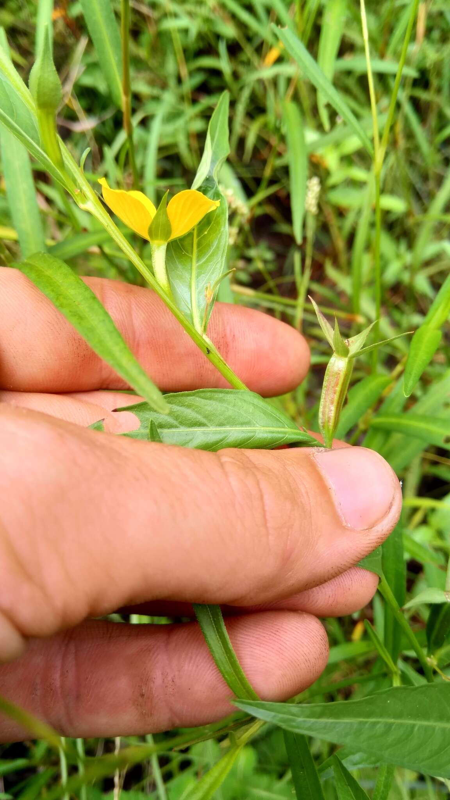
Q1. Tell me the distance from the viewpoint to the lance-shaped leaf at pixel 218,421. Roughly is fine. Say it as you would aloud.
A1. Four inches.

